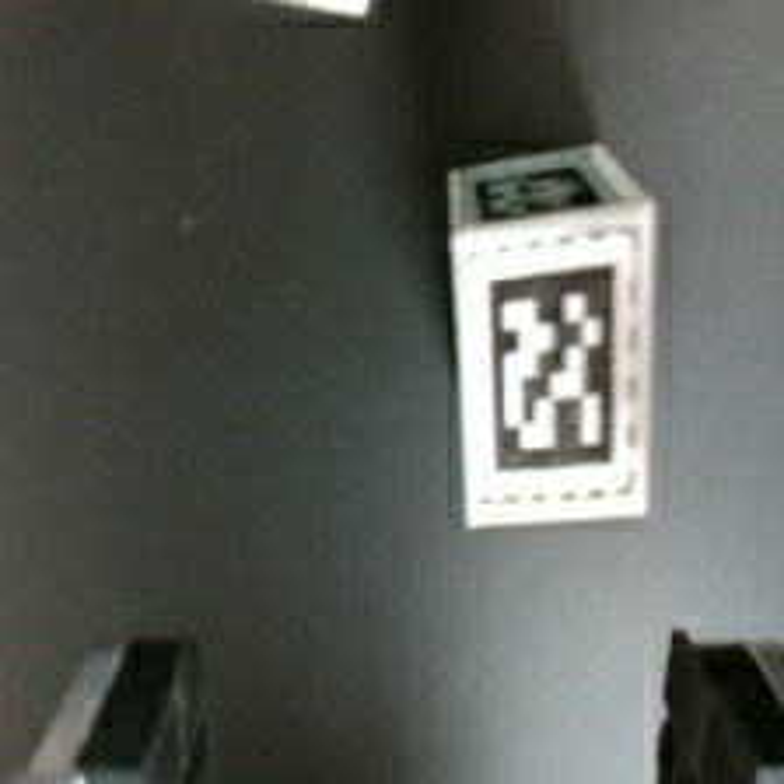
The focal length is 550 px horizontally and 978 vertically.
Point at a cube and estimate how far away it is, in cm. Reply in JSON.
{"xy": [554, 250], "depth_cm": 8.8}
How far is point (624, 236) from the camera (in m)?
0.086
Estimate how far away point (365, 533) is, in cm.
13.5
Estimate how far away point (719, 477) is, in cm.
12.5
